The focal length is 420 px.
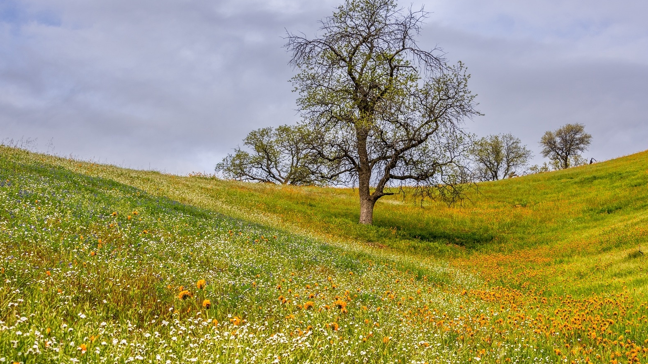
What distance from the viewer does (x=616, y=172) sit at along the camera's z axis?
111 ft

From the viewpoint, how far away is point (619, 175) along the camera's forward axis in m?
32.6

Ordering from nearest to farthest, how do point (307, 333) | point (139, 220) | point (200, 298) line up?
point (307, 333) < point (200, 298) < point (139, 220)

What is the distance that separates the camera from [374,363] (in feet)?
15.2

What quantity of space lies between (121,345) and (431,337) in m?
3.91

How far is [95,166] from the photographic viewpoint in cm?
2902

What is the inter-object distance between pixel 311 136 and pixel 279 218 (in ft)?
17.2

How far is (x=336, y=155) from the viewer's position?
83.9 feet

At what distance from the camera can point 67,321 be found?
181 inches

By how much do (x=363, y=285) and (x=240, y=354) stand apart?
19.0 feet

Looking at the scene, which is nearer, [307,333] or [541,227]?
[307,333]

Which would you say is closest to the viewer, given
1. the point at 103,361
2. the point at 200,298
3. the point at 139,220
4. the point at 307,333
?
the point at 103,361

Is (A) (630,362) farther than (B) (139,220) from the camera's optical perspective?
No

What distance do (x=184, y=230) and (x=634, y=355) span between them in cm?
1013

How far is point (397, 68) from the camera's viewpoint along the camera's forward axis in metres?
25.1

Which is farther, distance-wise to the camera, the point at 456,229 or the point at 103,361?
the point at 456,229

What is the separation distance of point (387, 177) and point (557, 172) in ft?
92.7

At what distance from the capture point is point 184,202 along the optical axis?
21.9 m

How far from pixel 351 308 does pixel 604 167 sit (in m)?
42.6

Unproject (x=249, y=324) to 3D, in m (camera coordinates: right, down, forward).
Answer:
(-0.90, 1.74, 5.13)

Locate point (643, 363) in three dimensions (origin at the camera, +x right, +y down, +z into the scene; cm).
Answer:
(422, 240, 504)

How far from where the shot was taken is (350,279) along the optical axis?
10.0m

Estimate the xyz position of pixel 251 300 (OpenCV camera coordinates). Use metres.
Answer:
(-1.12, 1.87, 6.61)
